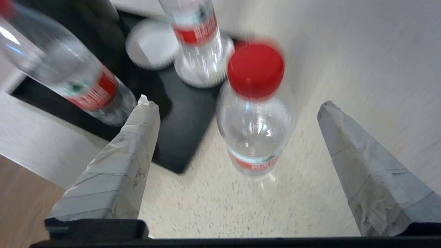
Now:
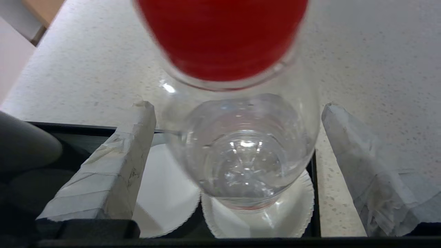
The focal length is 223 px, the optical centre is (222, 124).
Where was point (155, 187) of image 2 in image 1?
[162, 49]
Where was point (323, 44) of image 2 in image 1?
out of view
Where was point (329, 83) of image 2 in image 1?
[285, 16]
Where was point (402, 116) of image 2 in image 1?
[321, 43]
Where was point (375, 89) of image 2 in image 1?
[313, 25]
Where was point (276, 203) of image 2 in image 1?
[220, 65]
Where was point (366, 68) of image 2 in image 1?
[315, 12]
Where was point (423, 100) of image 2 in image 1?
[340, 37]
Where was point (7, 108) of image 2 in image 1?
out of view
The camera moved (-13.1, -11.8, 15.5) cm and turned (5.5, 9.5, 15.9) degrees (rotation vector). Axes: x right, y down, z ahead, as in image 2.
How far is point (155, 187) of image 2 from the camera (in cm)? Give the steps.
Match in image 1: (162, 49)
Lens distortion: small
Without the rotation = (162, 49) rotated by (-5.5, -9.5, -15.9) degrees = (106, 93)
Parallax in y = 93 - 187 = -94 px
Pixels from centre = 93 - 124 = -31 px
Depth = (focal length * move down - pixels from centre * move ahead) / parallax = (223 * (-11.8) - (-31) * 15.5) / (-94) = (-2631.4 - (-480.5)) / (-94) = -2150.9 / (-94) = 22.9 cm
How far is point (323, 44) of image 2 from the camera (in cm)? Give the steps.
Match in image 1: out of view, so can't triangulate
Depth by eye ≈ 28.3 cm
